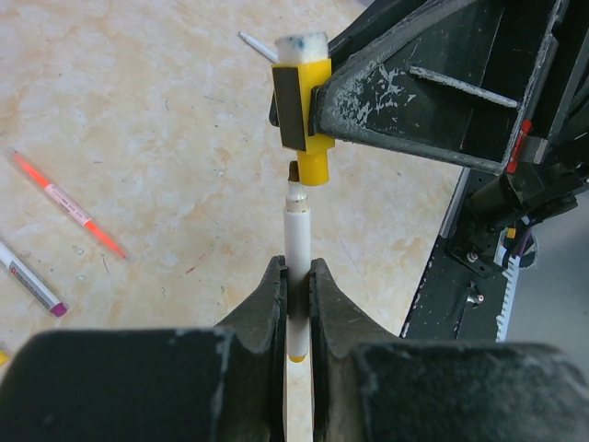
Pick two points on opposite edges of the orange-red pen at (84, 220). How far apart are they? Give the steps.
Actual span ≈ 14.2 cm
Edge pixels: (12, 153), (126, 258)
Span in the image = sqrt((126 - 12)^2 + (258 - 153)^2) = 155 px
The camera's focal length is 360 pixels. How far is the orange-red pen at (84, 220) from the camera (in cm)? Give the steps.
Distance from the camera = focal length * actual span / span in the image = 360 * 14.2 / 155 = 33.0 cm
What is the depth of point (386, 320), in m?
0.396
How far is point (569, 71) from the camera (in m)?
0.125
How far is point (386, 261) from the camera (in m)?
0.428
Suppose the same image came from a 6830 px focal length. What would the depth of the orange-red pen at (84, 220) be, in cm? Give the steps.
Distance from the camera = focal length * actual span / span in the image = 6830 * 14.2 / 155 = 625.7 cm
